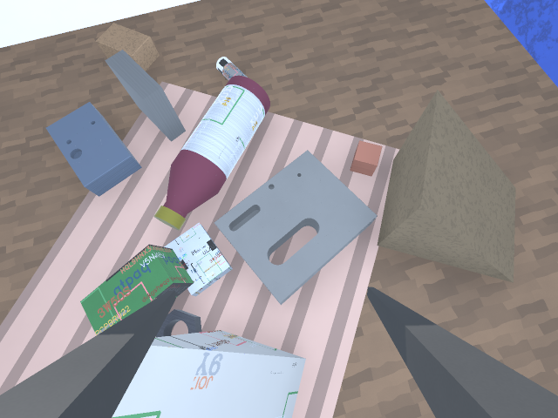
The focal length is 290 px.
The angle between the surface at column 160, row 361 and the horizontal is 65°.
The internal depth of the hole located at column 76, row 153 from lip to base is 0.6 cm.
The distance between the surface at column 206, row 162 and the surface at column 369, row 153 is 18.3 cm.
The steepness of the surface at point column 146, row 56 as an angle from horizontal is 90°.
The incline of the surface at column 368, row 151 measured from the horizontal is 0°.
